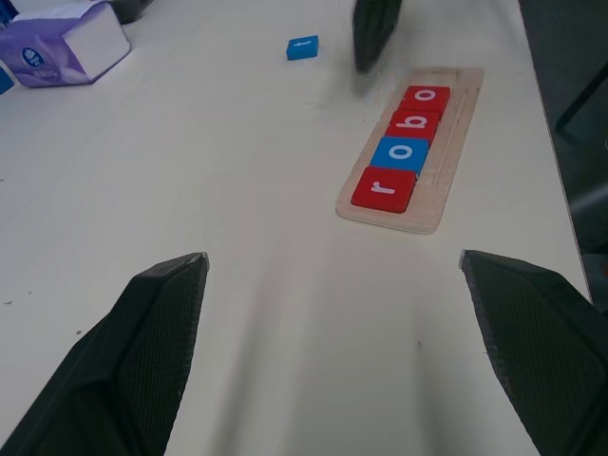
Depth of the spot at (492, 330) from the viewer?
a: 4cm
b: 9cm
b

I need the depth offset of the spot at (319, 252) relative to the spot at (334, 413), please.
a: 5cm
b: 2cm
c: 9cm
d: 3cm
a

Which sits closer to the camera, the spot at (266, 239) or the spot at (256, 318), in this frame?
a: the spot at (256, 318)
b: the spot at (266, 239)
a

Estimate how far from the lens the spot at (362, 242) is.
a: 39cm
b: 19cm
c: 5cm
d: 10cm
b

